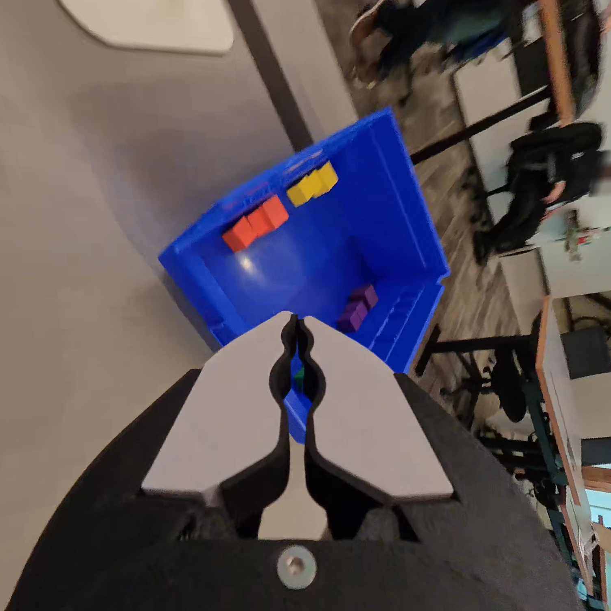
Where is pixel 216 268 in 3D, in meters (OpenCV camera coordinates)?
(-0.081, -0.030, 0.298)

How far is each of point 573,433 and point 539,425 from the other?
1.867ft

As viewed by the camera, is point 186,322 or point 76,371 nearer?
point 76,371

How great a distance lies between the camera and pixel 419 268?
0.456 metres

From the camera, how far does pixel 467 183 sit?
146.39 inches

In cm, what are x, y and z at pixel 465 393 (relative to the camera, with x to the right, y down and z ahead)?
(144.7, 83.1, 296.6)

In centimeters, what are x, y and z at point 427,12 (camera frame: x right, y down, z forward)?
(66.0, -157.7, 199.6)

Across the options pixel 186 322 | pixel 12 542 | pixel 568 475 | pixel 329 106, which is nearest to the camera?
pixel 12 542

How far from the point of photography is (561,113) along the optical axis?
125.8 centimetres

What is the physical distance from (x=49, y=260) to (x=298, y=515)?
30.9cm

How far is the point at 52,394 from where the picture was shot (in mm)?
195

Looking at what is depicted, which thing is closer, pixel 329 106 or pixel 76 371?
pixel 76 371

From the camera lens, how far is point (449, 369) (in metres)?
2.781

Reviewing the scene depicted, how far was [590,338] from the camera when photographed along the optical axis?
2.358 m

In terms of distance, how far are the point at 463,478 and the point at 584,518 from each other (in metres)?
3.663

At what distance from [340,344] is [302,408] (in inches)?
7.39

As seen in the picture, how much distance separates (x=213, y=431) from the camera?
73 mm

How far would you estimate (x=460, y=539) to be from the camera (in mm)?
54

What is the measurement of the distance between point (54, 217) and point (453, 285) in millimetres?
3287

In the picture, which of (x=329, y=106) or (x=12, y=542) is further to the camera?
(x=329, y=106)

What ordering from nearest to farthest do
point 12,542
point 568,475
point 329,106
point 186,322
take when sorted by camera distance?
point 12,542, point 186,322, point 329,106, point 568,475

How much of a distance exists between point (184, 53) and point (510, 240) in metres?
3.954

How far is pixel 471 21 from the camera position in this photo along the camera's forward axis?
1.859m
